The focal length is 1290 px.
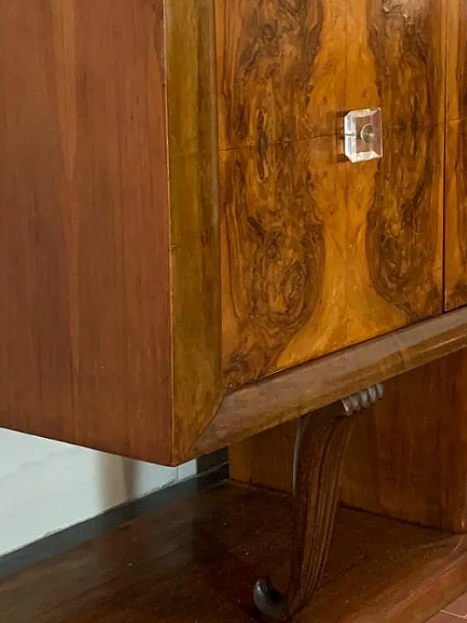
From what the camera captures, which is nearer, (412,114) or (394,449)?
(412,114)

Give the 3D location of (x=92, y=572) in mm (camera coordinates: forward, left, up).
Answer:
(1823, 192, -358)

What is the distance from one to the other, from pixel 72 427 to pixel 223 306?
0.20 meters

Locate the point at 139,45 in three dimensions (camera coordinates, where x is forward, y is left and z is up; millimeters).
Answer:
(1188, 86, 244)

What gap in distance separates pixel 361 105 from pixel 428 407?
0.61 m

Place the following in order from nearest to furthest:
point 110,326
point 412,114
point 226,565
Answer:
point 110,326
point 412,114
point 226,565

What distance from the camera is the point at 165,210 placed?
1205 mm

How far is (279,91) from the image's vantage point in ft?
4.36

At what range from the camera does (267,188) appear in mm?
1338

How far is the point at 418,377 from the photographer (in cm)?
190

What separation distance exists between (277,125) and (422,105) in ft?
0.91

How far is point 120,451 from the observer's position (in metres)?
1.31

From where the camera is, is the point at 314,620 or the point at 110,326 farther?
the point at 314,620

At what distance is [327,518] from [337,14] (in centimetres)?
64

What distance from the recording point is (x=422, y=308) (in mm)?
1601

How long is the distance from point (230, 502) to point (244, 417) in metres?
0.74

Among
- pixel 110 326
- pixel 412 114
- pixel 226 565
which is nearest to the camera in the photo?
pixel 110 326

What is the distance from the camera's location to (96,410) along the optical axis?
1321 mm

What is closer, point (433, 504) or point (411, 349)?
point (411, 349)

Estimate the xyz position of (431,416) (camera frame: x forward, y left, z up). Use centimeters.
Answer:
(190, -29, -16)

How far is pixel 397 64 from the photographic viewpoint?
58.5 inches

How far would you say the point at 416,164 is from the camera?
60.8 inches

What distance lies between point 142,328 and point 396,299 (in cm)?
41
